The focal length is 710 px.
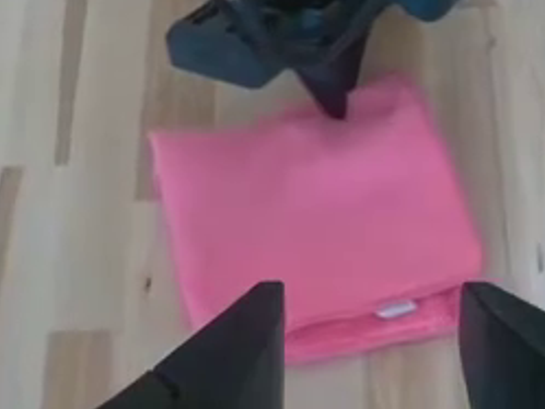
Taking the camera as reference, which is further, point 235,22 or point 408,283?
point 408,283

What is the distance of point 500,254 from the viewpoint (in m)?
0.376

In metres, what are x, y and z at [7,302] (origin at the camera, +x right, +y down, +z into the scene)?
(-0.152, 0.056, 0.417)

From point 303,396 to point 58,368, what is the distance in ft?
0.451

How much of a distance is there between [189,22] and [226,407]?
0.275 metres

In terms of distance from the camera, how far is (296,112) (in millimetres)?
418

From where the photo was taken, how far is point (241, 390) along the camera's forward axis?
0.072 m

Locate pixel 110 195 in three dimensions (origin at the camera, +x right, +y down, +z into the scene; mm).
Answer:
(-95, -6, 426)

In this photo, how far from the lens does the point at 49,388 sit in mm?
399

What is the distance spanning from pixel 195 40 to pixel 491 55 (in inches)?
7.37

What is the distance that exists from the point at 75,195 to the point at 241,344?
0.367m

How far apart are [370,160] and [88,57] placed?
0.195 meters

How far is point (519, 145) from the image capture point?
15.41 inches

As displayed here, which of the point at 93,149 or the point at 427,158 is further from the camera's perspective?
the point at 93,149

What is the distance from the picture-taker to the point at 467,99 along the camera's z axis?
0.405m

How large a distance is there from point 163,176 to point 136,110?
5.1cm

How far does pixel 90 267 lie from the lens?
415 millimetres

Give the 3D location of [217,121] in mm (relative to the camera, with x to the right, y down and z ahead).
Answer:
(-32, -50, 428)

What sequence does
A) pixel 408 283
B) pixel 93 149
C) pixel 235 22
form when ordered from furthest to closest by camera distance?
pixel 93 149 → pixel 408 283 → pixel 235 22

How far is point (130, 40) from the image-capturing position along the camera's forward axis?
0.456 meters

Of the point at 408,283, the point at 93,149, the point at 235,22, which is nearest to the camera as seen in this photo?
the point at 235,22

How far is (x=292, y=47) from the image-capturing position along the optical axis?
306 millimetres
